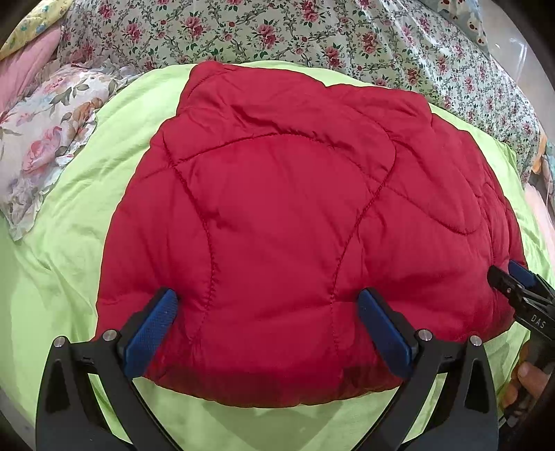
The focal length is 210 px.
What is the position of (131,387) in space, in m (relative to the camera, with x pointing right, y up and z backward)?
(-0.041, -0.048, -0.041)

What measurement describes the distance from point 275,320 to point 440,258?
0.099m

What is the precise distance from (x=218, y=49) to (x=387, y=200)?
43.8cm

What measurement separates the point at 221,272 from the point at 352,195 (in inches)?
3.15

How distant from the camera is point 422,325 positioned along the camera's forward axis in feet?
0.275

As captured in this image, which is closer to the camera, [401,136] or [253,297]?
[253,297]

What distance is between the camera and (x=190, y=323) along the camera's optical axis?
90mm

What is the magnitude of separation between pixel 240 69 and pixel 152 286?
8.50 inches

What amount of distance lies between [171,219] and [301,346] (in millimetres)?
89

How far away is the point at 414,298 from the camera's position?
92mm

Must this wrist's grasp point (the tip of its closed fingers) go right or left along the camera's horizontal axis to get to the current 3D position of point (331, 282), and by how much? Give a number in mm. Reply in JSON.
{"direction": "right", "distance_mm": 30}

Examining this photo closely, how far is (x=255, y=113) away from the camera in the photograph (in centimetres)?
14.6

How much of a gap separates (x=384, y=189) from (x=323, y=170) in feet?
0.130

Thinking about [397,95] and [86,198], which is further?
[86,198]

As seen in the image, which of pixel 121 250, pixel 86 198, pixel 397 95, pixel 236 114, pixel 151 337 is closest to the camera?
pixel 151 337

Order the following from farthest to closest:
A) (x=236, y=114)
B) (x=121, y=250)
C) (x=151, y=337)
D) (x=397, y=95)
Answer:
(x=397, y=95) > (x=236, y=114) > (x=121, y=250) > (x=151, y=337)

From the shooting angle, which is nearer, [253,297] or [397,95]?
[253,297]

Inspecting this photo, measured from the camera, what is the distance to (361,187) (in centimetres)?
11.5

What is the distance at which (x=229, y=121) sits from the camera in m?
0.143

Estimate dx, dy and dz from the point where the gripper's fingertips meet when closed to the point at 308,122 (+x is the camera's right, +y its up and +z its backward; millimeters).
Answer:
(30, 112, -10)

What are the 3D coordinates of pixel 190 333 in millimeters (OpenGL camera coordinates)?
(-37, -50, -88)

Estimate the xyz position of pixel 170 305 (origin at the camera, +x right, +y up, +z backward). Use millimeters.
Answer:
(-46, -37, -89)

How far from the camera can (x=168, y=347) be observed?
87mm

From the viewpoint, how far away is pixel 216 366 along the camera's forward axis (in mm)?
82

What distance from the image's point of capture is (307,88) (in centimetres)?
16.6

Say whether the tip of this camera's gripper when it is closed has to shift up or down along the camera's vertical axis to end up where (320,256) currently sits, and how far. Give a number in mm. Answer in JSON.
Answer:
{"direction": "up", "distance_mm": 22}

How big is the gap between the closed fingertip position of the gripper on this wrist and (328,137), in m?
0.106
